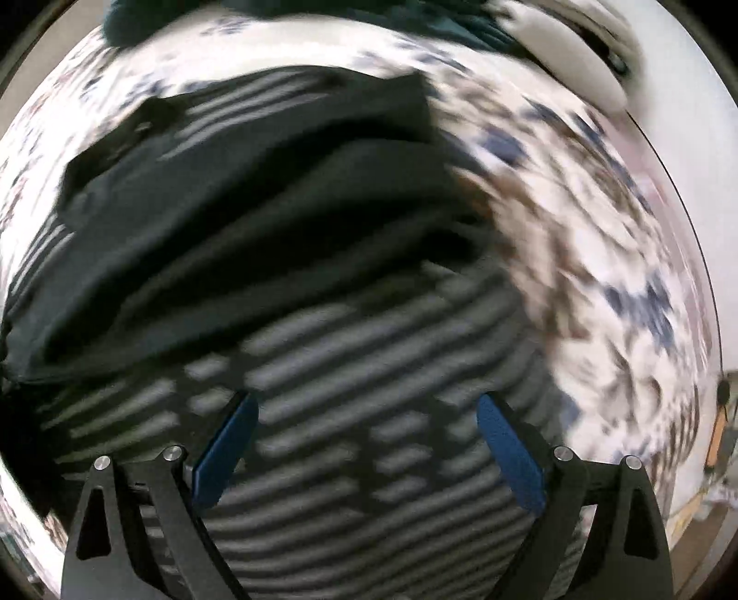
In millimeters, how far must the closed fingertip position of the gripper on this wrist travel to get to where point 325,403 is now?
28

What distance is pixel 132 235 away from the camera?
5.40 inches

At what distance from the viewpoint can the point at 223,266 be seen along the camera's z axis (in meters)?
0.14

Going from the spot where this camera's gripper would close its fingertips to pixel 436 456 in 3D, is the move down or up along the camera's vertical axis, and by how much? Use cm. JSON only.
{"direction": "down", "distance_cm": 4.1}

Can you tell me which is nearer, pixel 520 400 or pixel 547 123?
pixel 520 400

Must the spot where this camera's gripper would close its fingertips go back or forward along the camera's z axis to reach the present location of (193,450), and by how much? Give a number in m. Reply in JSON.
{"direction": "back", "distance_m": 0.067}

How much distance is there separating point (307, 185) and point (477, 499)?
0.21 meters

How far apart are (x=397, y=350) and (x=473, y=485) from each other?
94 mm

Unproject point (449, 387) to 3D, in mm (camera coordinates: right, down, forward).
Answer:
(43, 39, 144)

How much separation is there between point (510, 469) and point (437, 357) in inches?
3.12

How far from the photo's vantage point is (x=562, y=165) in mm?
202

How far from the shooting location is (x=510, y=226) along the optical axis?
0.18 m

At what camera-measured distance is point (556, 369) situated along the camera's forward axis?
170 millimetres

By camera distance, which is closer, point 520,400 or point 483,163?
point 520,400

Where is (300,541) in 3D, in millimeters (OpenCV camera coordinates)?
(-41, 133, 123)

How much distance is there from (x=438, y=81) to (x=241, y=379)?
0.30 metres

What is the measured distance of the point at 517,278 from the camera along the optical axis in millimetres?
178

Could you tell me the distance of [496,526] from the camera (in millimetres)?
131

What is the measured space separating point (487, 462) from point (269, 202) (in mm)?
197

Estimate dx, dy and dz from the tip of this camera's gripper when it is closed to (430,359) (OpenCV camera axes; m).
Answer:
(0.031, -0.012, 0.017)

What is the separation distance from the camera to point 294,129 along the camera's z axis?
15.4cm

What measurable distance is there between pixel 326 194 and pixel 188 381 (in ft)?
0.44

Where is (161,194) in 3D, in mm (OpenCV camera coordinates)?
(-143, -83, 144)

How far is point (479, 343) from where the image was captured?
0.15 m

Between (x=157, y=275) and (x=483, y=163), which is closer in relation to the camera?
(x=157, y=275)
